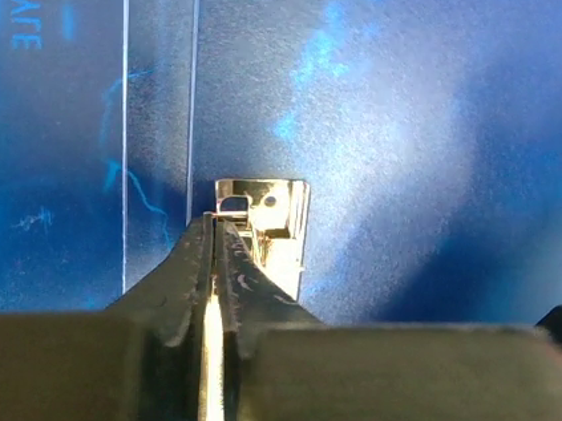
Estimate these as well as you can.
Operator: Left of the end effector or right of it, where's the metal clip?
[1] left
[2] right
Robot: 2
